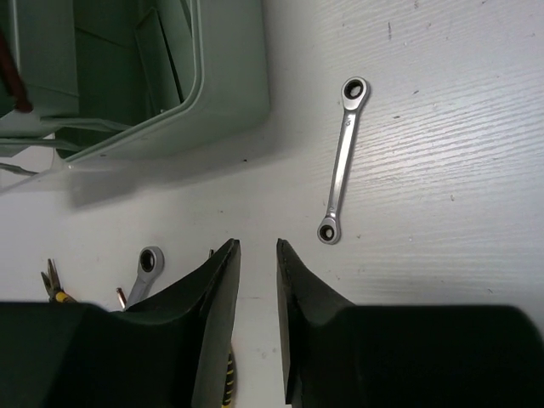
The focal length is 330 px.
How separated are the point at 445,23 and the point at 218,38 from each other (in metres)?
0.165

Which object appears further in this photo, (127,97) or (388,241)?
(127,97)

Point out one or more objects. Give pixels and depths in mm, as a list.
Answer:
- small wrench (343, 161): 277 mm

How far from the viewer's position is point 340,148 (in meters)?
0.278

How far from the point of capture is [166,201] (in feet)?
1.353

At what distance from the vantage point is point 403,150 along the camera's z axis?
0.253m

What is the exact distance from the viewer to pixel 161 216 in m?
0.418

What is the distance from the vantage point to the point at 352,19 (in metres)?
0.276

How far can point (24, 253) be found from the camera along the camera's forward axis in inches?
26.20

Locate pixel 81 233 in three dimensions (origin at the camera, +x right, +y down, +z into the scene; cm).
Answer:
(-30.9, 3.9, 53.4)

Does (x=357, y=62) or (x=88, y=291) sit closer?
(x=357, y=62)

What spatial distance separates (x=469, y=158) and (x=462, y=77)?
5.7 centimetres

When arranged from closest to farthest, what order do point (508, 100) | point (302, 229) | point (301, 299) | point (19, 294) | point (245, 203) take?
point (301, 299) → point (508, 100) → point (302, 229) → point (245, 203) → point (19, 294)

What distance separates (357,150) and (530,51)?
0.125 metres

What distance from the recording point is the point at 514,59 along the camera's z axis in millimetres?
214

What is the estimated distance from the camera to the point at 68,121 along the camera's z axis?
0.923 ft

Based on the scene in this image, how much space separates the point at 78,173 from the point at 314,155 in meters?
0.428

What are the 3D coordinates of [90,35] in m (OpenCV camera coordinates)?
(-0.201, -0.192, 0.364)
